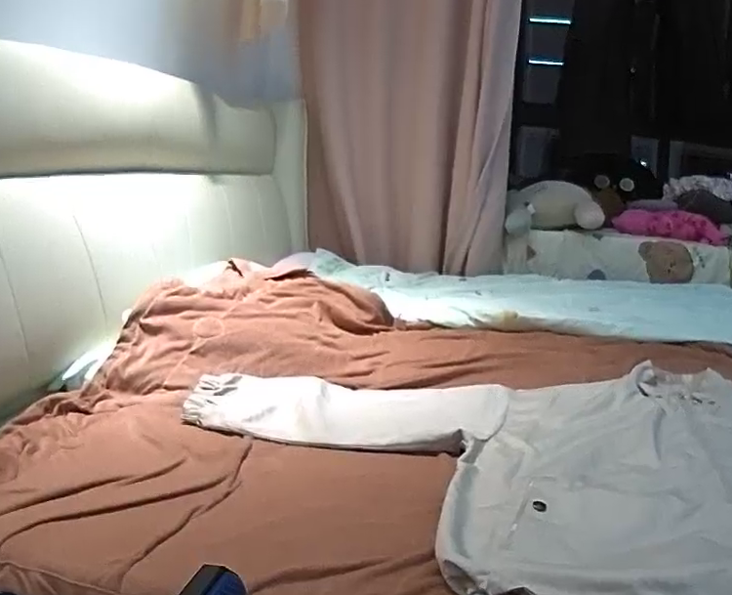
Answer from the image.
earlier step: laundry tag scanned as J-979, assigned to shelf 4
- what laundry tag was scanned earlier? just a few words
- tag J-979
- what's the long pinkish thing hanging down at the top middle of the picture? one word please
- curtain
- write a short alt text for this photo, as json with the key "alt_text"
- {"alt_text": "a white long-sleeved garment laid out on a bed with rust-brown bedding, with a curtain and stuffed toys in the background"}
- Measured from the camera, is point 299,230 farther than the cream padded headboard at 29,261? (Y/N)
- Y
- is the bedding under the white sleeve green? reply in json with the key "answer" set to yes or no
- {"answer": "no"}
